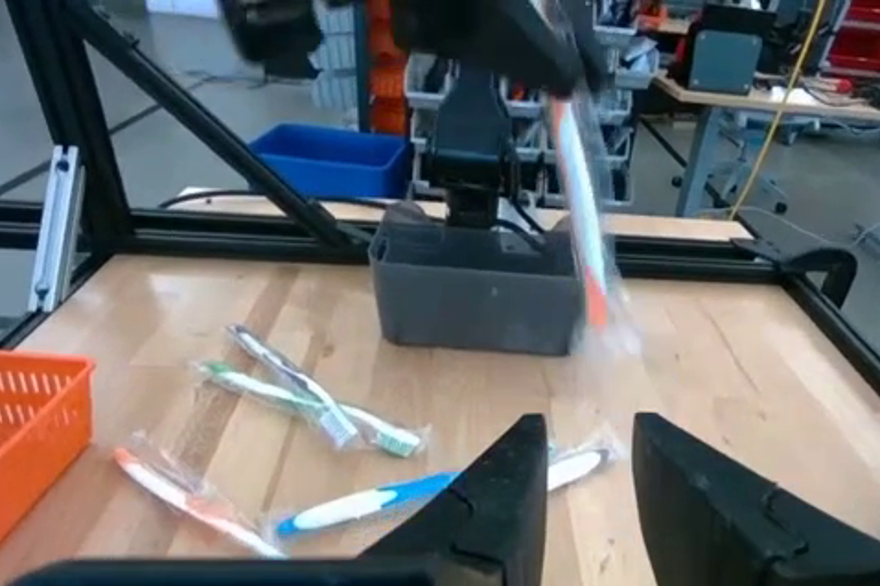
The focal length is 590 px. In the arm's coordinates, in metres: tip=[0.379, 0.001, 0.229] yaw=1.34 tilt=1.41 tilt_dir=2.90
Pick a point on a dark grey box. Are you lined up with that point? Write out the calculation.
Dark grey box: at (483, 293)
Where the gripper would land if it went straight down: below the image
Gap right in the image ≈ -0.038 m
Gap up in the image ≈ 0.352 m
Image right, in the arm's axes = (cos(yaw), sin(yaw)) = (cos(1.34), sin(1.34)) = (0.229, 0.973)
Image up, in the arm's axes = (-sin(yaw), cos(yaw)) = (-0.973, 0.229)
Move = gap right * image right + gap up * image up = -0.038 * (0.229, 0.973) + 0.352 * (-0.973, 0.229) = (-0.351, 0.044) m
New position = tip + move = (0.379, 0.001) + (-0.351, 0.044) = (0.028, 0.045) m
Distance to move = sqrt((-0.351)^2 + 0.044^2) = 0.354 m
Lined up (within 0.02 m)? 0.354 >= 0.02, so no
